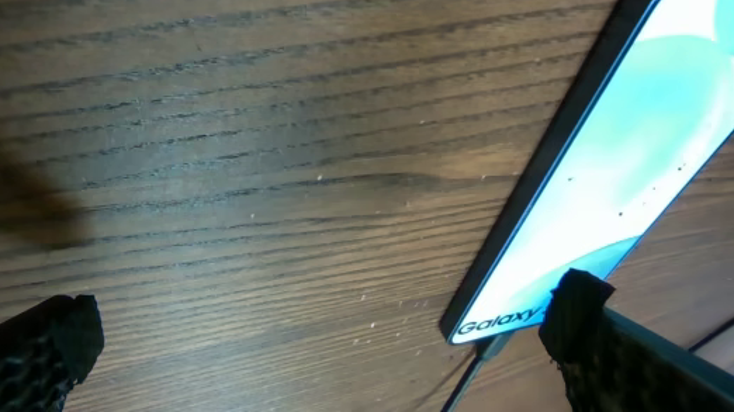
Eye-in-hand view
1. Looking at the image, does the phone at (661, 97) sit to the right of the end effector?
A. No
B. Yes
B
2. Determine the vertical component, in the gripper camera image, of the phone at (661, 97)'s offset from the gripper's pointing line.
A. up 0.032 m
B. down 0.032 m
A
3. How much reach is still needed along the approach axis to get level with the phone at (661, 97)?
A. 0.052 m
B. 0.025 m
A
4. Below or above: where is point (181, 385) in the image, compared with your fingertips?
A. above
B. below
B
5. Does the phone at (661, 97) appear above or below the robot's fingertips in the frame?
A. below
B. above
B
